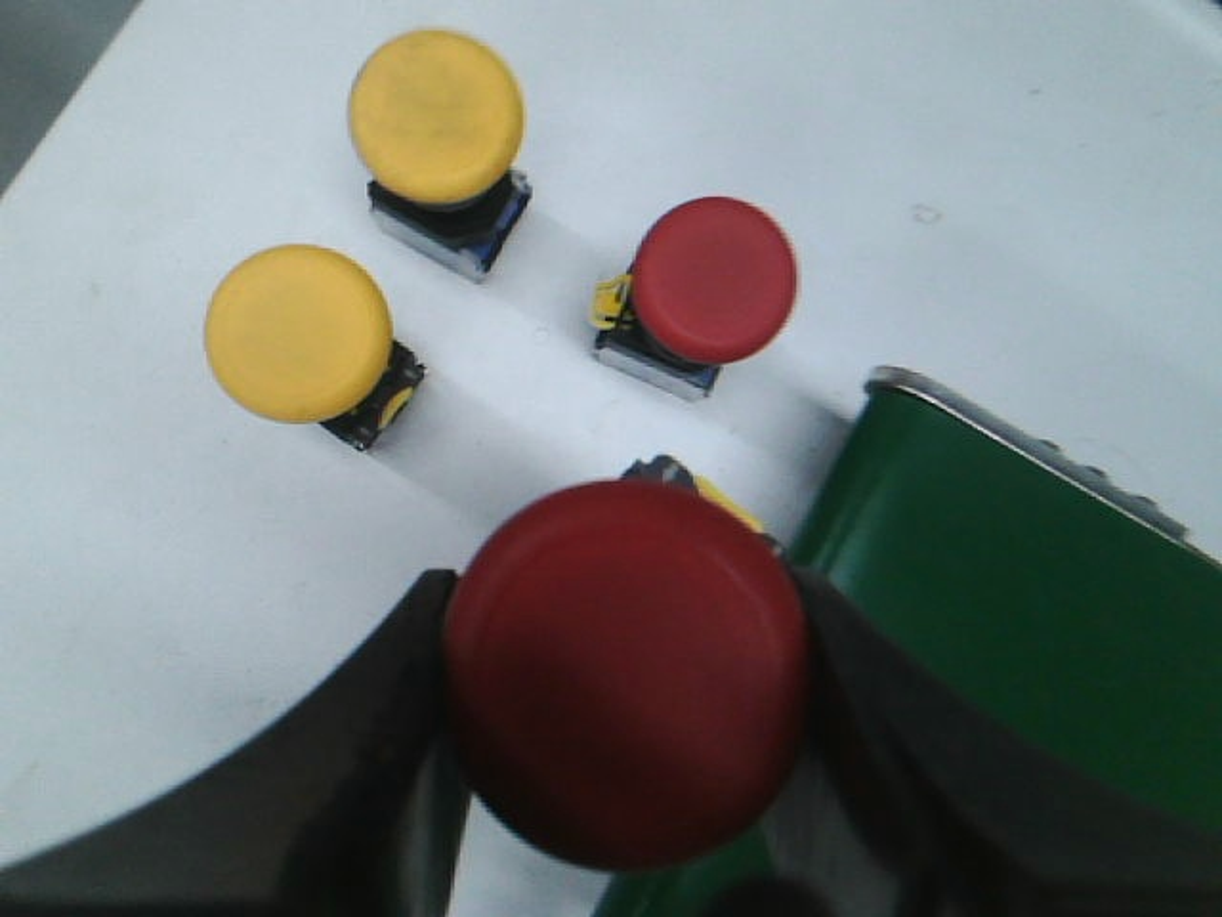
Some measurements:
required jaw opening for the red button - 3.7 cm
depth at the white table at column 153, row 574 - 25.9 cm
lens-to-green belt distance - 21.5 cm
